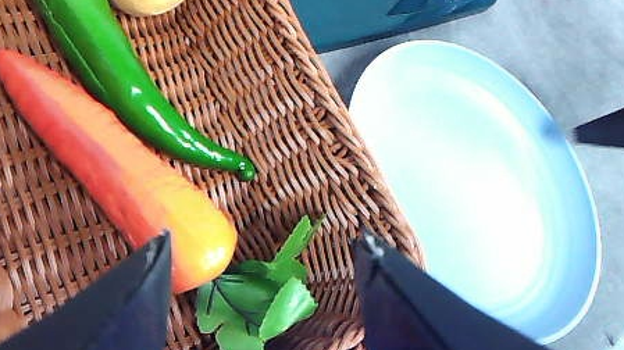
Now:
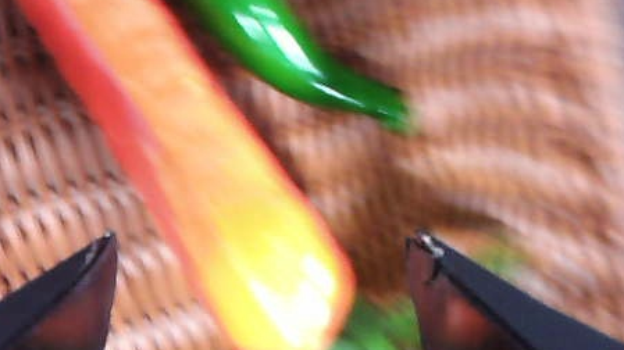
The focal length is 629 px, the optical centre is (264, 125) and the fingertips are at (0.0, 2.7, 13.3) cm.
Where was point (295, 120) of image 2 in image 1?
[193, 180]
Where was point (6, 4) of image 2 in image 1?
[15, 134]
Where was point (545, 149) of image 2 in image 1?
[332, 158]
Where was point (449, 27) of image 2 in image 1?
[267, 114]
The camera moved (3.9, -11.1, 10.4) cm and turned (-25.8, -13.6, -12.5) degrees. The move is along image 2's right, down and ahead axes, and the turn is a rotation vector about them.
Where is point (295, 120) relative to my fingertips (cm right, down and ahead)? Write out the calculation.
Same point in image 1: (193, 180)
Lens distortion: small
With the camera's turn undone = (193, 180) rotated by (25.8, 13.6, 12.5) degrees = (367, -114)
Parallax in y = -114 − 120 = -234 px
Pixels from centre = -114 − 125 = -239 px
Depth = (focal length × move down − pixels from centre × move ahead) / parallax = (629 × (-11.1) − (-239) × 10.4) / (-234) = (-6981.9 − (-2485.6)) / (-234) = -4496.3 / (-234) = 19.2 cm
Right of the camera = (x − centre x) × depth / focal length = (295 − 264) × 19.2 / 629 = 0.9 cm
Down from the camera = (y − centre y) × depth / focal length = (120 − 125) × 19.2 / 629 = -0.2 cm
Offset = (right, down, depth) − fingertips = (0.9, -0.2, 19.2) − (0.0, 2.7, 13.3) = (0.9, -2.9, 5.9) cm
If I closed now, would that point be between the fingertips? no
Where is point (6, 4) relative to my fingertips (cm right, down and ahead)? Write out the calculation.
Same point in image 1: (15, 134)
Lens distortion: small
With the camera's turn undone = (15, 134) rotated by (25.8, 13.6, 12.5) degrees = (195, -201)
Parallax in y = -201 − 4 = -205 px
Pixels from centre = -201 − 125 = -326 px
Depth = (focal length × move down − pixels from centre × move ahead) / parallax = (629 × (-11.1) − (-326) × 10.4) / (-205) = (-6981.9 − (-3390.4)) / (-205) = -3591.5 / (-205) = 17.5 cm
Right of the camera = (x − centre x) × depth / focal length = (6 − 264) × 17.5 / 629 = -7.2 cm
Down from the camera = (y − centre y) × depth / focal length = (4 − 125) × 17.5 / 629 = -3.4 cm
Offset = (right, down, depth) − fingertips = (-7.2, -3.4, 17.5) − (0.0, 2.7, 13.3) = (-7.2, -6.1, 4.2) cm
If I closed now, would that point be between the fingertips? no
